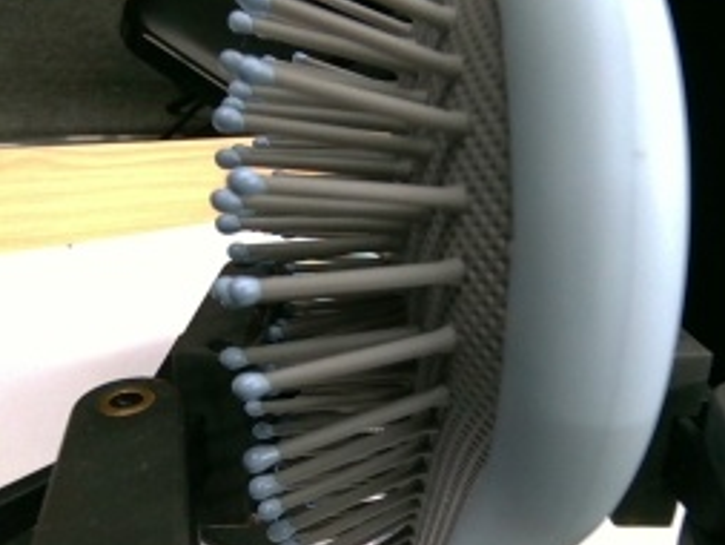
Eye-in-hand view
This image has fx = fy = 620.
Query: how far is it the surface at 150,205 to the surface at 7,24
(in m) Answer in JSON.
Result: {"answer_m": 1.229}
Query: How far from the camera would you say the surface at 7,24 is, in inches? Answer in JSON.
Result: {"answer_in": 54.1}
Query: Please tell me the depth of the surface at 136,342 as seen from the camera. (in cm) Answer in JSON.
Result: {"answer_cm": 34.0}
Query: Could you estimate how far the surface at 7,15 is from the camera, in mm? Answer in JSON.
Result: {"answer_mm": 1390}
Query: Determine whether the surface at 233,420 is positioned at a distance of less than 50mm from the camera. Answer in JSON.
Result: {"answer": false}
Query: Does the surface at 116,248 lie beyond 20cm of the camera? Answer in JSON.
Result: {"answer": true}
